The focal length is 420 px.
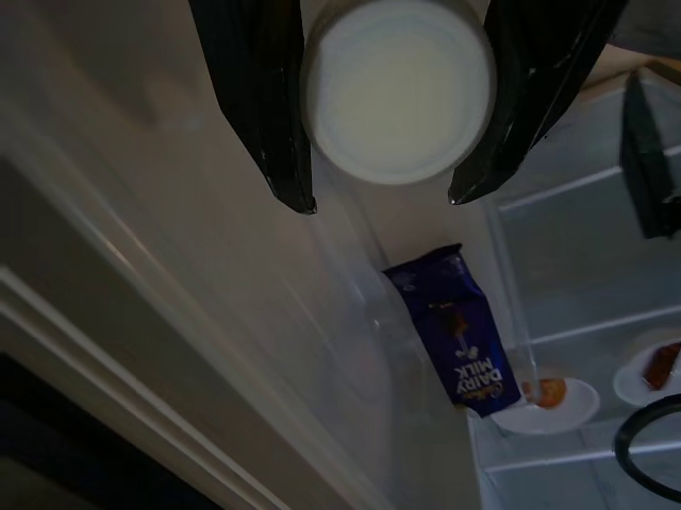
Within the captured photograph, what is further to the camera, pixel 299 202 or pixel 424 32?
pixel 299 202

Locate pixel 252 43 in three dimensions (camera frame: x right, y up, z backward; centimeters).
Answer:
(-1.4, 3.4, -6.4)

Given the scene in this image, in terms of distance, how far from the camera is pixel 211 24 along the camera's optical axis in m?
0.063

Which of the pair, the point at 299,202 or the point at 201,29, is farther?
the point at 299,202

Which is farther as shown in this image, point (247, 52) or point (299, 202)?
point (299, 202)

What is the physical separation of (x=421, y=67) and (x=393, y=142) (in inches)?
0.56

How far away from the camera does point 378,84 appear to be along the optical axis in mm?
74

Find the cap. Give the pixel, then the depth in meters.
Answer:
[399,90], 0.074 meters

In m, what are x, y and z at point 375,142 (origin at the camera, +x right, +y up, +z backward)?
(0.006, 0.023, -0.080)

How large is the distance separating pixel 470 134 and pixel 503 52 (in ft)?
0.047

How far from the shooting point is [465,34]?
2.69 inches

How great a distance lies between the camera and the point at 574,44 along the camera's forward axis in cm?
6.5

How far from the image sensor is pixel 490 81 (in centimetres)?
7.3

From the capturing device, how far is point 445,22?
68 millimetres

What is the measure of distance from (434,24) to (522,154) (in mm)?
32

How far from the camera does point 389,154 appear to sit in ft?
0.269

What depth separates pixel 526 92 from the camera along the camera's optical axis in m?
0.071
